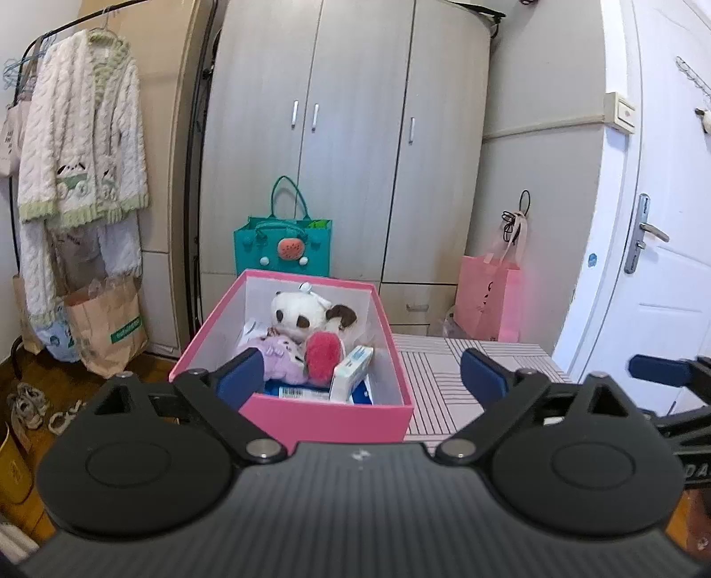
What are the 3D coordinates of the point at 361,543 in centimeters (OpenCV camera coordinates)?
(0.0, 3.9, 3.7)

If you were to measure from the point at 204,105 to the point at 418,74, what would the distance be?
849mm

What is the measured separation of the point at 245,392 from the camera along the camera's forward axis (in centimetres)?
11.6

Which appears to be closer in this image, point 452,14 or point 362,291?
point 362,291

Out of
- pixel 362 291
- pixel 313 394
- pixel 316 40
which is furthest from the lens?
pixel 316 40

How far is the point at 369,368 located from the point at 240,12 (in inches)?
48.89

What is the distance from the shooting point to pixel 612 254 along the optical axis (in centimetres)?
67.9

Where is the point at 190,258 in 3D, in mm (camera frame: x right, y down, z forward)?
(-697, -68, 1245)

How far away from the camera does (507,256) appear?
1015 mm

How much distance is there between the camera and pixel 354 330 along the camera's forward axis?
444mm

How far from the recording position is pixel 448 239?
1.315 meters

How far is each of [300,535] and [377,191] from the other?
1209mm

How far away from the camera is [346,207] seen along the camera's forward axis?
3.903 feet

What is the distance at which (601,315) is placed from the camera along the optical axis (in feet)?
2.392

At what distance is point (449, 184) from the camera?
1237mm

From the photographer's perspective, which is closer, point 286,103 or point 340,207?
point 286,103

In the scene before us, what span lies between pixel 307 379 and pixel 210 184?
3.059ft

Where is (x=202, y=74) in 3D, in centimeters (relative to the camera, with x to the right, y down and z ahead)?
(-64.0, -81.8, 106.3)

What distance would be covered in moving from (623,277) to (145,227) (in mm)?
1680

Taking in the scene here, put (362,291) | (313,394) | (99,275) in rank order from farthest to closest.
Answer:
1. (99,275)
2. (362,291)
3. (313,394)

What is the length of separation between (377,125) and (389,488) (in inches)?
47.69

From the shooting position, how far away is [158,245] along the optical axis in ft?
3.904

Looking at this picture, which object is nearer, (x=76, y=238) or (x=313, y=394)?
(x=313, y=394)
